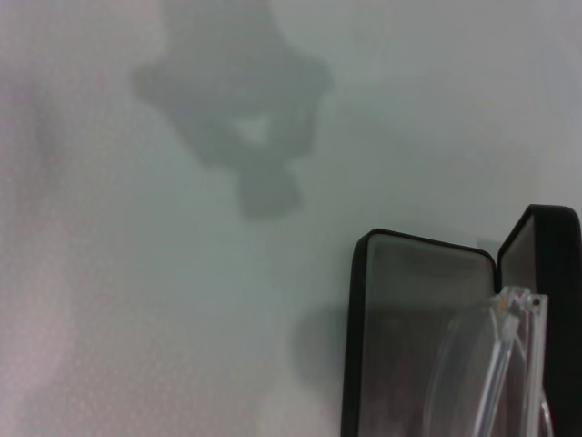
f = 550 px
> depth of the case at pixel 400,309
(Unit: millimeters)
~230 mm
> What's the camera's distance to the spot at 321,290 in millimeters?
~230 mm
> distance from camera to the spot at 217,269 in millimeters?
~218 mm
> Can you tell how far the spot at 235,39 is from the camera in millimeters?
~255 mm
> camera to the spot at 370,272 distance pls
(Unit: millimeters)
~230 mm
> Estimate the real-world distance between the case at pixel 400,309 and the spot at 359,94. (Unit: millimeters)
~107 mm
